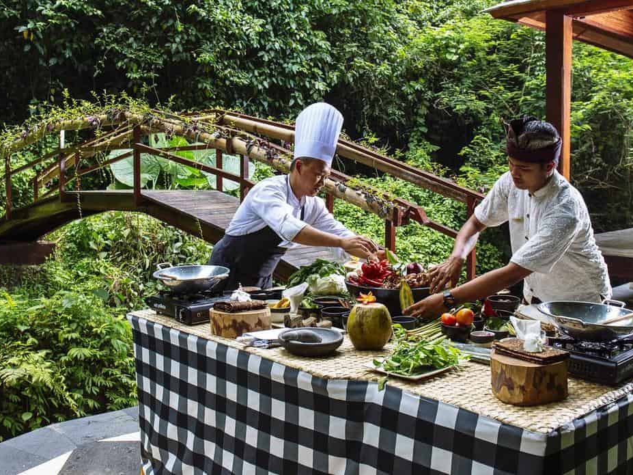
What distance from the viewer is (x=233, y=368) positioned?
262 centimetres

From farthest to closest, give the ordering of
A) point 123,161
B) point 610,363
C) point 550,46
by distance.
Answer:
point 123,161, point 550,46, point 610,363

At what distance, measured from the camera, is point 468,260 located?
16.4 ft

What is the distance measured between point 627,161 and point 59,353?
968cm

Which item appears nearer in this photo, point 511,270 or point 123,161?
point 511,270

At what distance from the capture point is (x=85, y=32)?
1196cm

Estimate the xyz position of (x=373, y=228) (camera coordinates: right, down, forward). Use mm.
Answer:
(983, -154, 11444)

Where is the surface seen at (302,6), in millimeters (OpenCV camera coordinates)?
(-273, -4564, 12959)

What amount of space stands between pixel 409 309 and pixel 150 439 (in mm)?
1438

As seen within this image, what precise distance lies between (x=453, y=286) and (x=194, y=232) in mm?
3909

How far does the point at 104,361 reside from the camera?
639cm

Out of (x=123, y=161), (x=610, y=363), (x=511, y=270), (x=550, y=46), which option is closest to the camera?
(x=610, y=363)

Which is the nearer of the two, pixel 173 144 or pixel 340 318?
pixel 340 318

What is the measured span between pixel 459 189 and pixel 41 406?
4.02 metres

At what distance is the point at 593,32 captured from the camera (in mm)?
5910

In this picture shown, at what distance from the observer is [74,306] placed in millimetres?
6832

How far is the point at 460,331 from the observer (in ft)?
8.21

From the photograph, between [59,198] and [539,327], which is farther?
[59,198]

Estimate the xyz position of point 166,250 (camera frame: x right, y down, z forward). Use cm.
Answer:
(-220, 19, 959)

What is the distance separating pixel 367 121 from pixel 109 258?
662 cm

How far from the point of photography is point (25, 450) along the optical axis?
166 inches

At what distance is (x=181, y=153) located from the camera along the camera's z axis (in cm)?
1009

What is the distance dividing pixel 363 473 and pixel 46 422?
455cm
